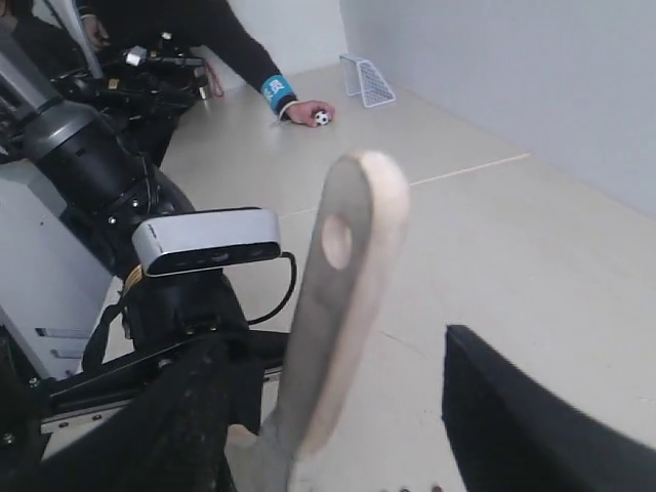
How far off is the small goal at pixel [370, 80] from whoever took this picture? 1.399 metres
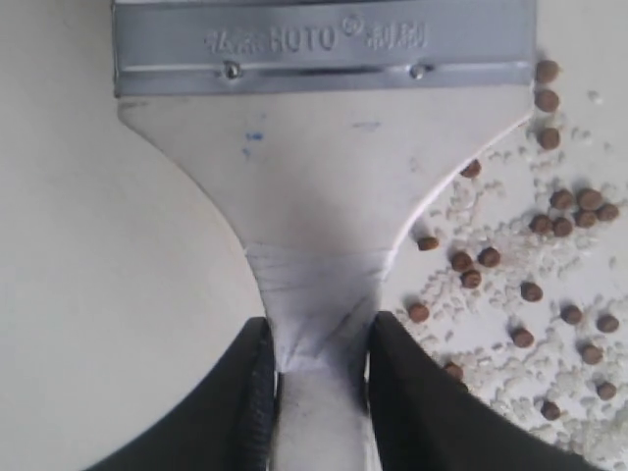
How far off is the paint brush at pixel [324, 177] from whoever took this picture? 0.105 metres
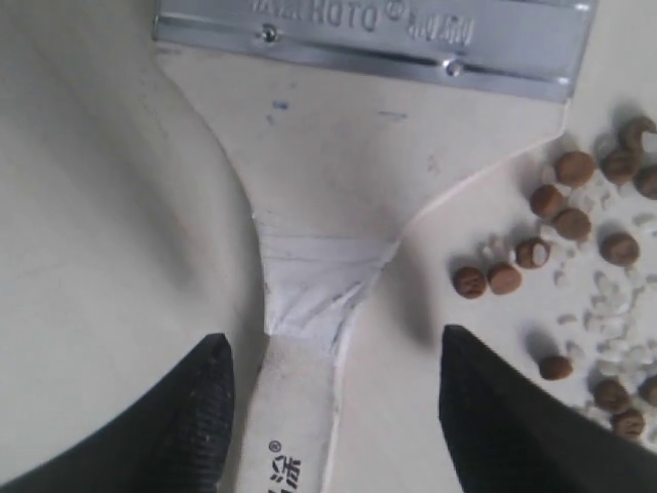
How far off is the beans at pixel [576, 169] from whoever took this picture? 0.116 metres
